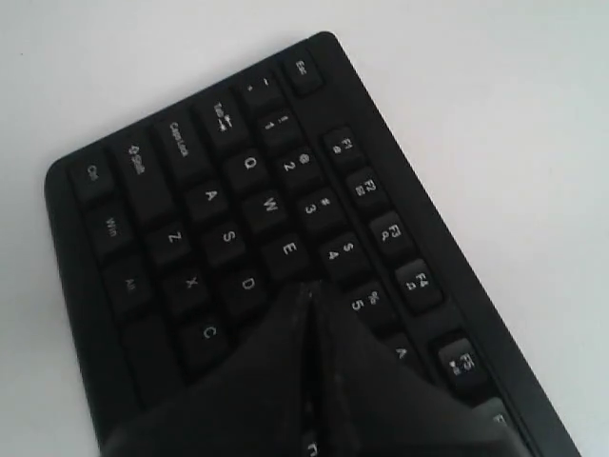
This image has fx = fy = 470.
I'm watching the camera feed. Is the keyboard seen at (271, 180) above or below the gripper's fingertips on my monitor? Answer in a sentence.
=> The keyboard seen at (271, 180) appears above the gripper's fingertips in the camera image.
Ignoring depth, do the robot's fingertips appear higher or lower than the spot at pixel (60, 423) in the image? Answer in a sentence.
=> The robot's fingertips are higher in the image.
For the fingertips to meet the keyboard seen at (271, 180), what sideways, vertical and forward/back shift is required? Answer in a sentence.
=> It needs 1 cm left, 2 cm up and 7 cm forward.
